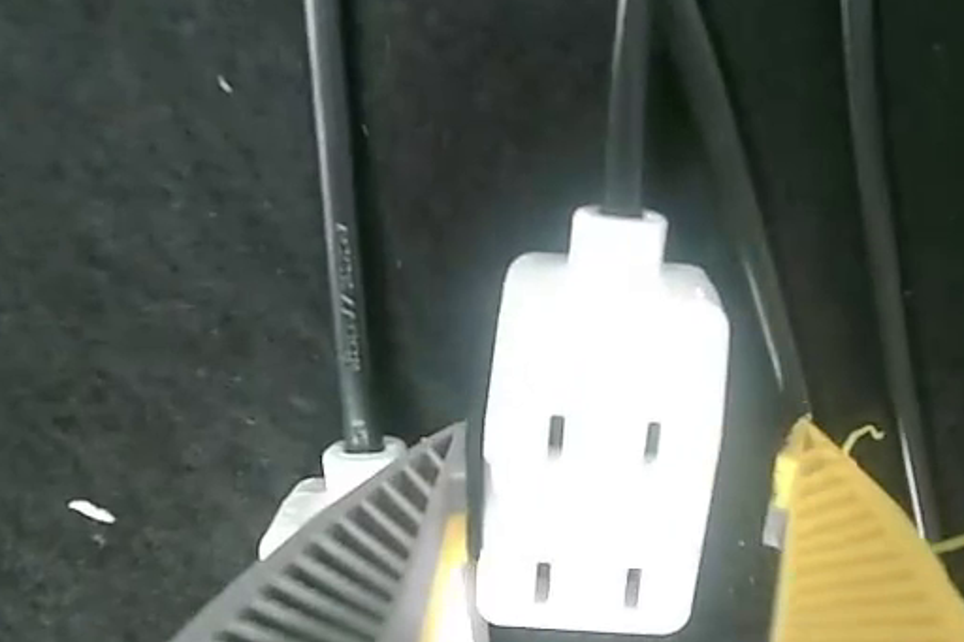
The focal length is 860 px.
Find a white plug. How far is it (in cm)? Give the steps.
Pixel: (609, 381)
Endpoints: (584, 630), (622, 218)
Apparent size = √((622 − 584)² + (630 − 218)²) = 414 px
Real size ≈ 5.1 cm
Distance = focal length × real size / apparent size = 860 × 5.1 / 414 = 10.6 cm
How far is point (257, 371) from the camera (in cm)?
12.4
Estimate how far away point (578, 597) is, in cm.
10.7
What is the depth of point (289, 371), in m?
0.123
